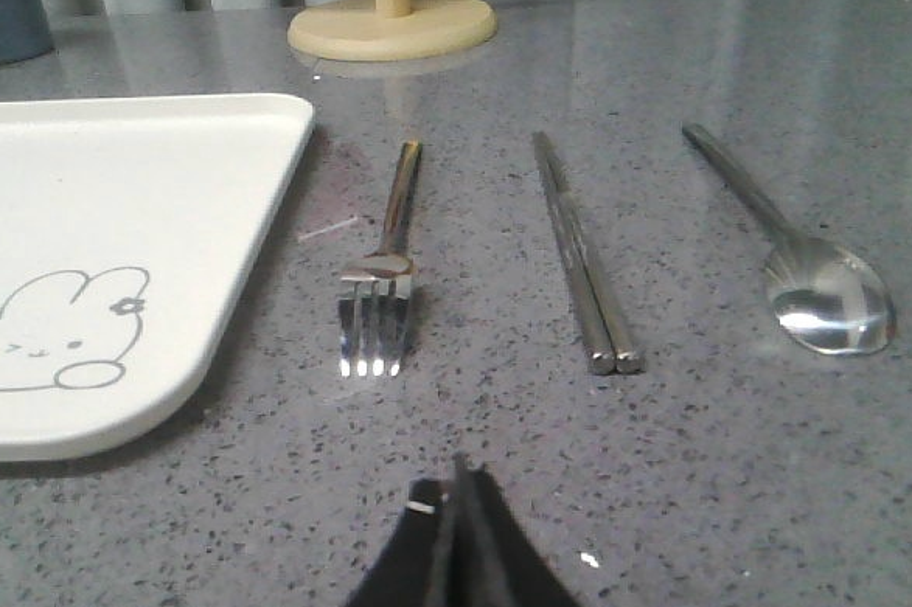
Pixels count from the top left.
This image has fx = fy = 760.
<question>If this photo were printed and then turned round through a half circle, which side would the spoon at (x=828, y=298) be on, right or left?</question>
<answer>left</answer>
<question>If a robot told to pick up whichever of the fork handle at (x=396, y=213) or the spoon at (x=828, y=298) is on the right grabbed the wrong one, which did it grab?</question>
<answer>the fork handle</answer>
